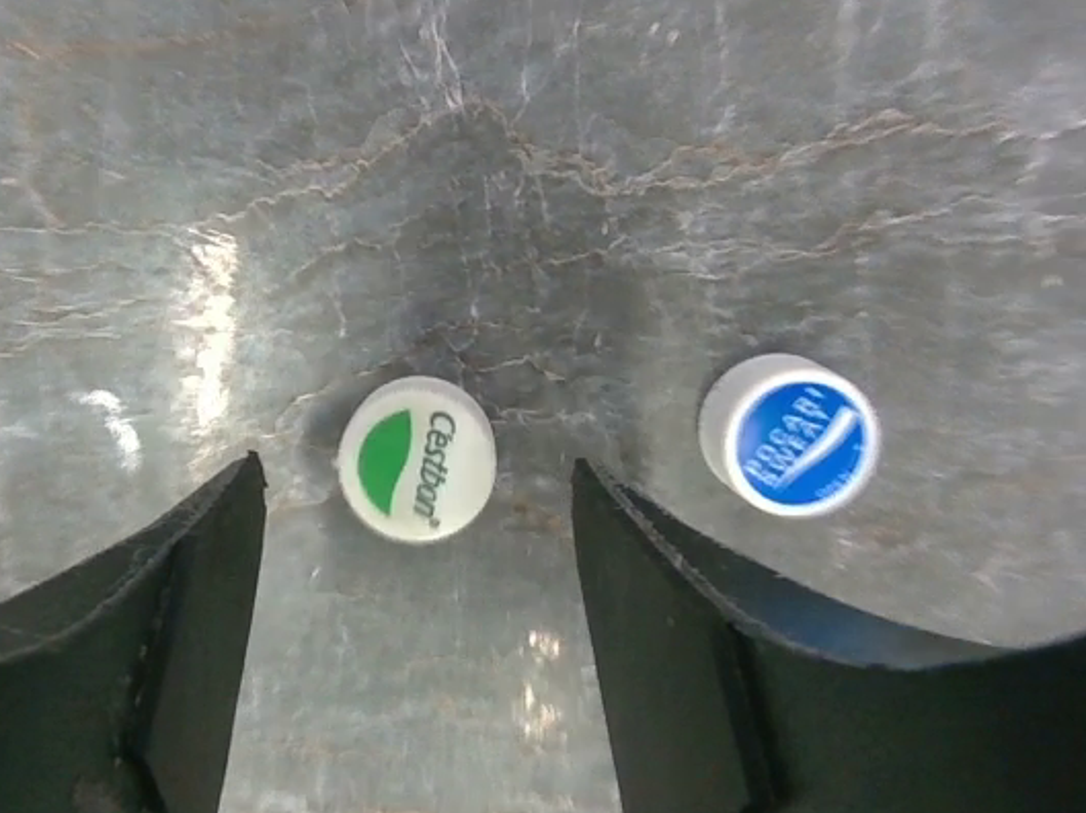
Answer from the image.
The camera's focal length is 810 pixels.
- Measure the width of the blue label from the image.
- 2 cm.
